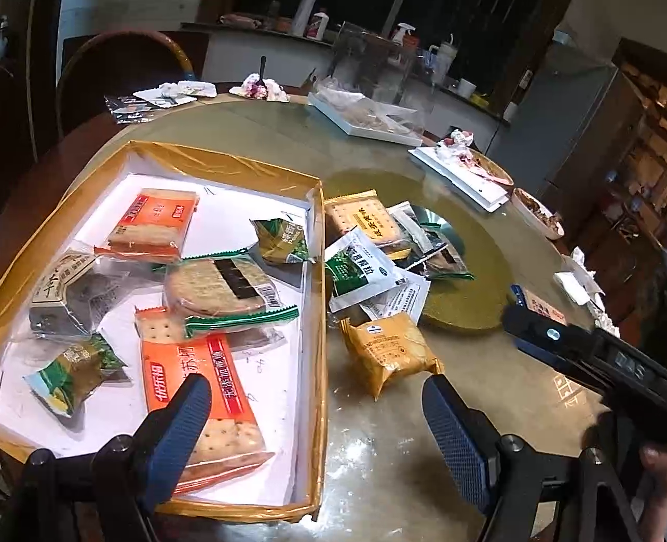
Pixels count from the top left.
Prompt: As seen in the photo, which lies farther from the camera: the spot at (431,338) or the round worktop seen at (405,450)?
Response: spot at (431,338)

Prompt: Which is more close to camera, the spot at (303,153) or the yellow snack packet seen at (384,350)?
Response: yellow snack packet seen at (384,350)

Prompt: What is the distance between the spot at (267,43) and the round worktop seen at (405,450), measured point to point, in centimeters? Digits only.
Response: 166.1

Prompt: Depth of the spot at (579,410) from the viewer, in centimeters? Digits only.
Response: 33.9

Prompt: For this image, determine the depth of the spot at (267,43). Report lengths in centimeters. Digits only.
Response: 124.8

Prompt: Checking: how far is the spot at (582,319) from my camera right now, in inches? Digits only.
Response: 20.6

